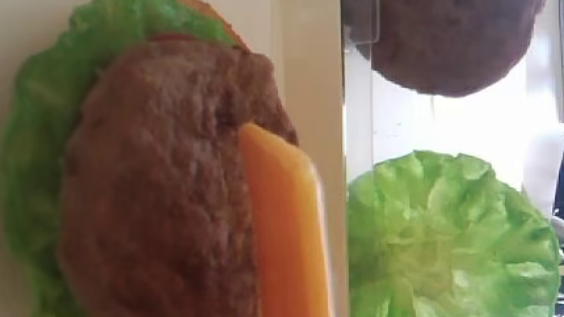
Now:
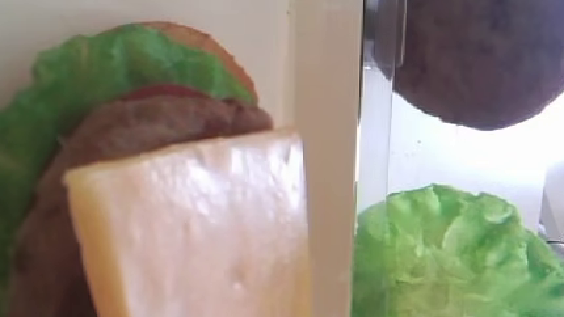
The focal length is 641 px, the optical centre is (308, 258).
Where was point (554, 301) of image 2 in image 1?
[533, 246]
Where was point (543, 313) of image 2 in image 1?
[524, 258]
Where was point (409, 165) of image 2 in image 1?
[392, 146]
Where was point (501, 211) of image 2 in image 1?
[478, 169]
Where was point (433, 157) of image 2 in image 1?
[414, 141]
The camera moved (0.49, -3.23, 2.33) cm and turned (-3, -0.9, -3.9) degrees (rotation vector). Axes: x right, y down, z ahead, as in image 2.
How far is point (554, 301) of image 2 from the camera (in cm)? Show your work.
Same point in image 1: (533, 246)
Lens distortion: small
With the camera's turn undone = (533, 246) rotated by (3, 0.9, 3.9) degrees = (546, 228)
Shift in y = 228 - 301 = -73 px
Pixels from centre = 228 - 258 = -30 px
Depth = (focal length * move down - pixels from centre * move ahead) / shift = (641 * (-3.23) - (-30) * 2.33) / (-73) = (-2070.43 - (-69.9)) / (-73) = -2000.53 / (-73) = 27.4 cm
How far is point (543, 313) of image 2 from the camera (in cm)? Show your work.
Same point in image 1: (524, 258)
Lens distortion: small
With the camera's turn undone = (524, 258) rotated by (3, 0.9, 3.9) degrees = (536, 239)
Shift in y = 239 - 313 = -74 px
Pixels from centre = 239 - 258 = -19 px
Depth = (focal length * move down - pixels from centre * move ahead) / shift = (641 * (-3.23) - (-19) * 2.33) / (-74) = (-2070.43 - (-44.27)) / (-74) = -2026.16 / (-74) = 27.4 cm
